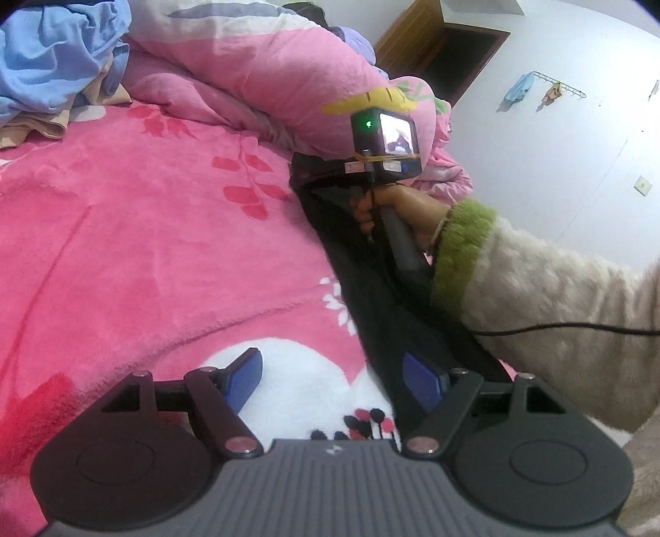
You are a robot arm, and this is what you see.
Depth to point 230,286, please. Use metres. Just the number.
0.200
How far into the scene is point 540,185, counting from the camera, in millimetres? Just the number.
1304
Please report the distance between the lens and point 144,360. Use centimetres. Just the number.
11.9
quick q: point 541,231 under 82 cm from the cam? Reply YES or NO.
NO
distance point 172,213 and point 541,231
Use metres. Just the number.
1.606
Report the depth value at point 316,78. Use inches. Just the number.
17.2
